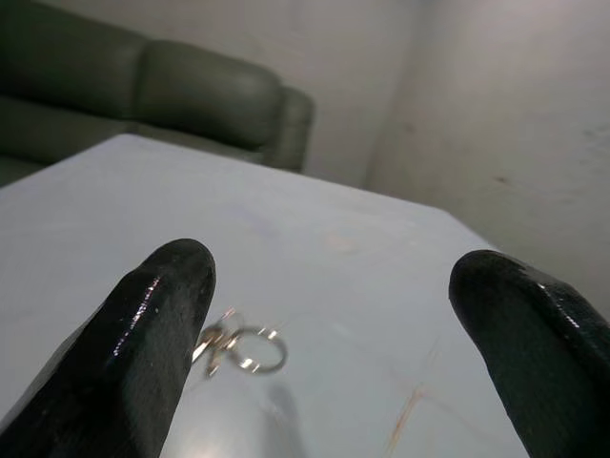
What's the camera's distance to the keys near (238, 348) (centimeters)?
26.4 centimeters.
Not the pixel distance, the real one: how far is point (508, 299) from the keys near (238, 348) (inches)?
8.5 inches.
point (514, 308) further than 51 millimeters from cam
Yes.
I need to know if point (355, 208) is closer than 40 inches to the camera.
Yes.
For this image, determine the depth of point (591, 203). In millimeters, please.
810 millimeters.
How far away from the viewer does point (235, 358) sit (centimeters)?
25.5 centimeters.
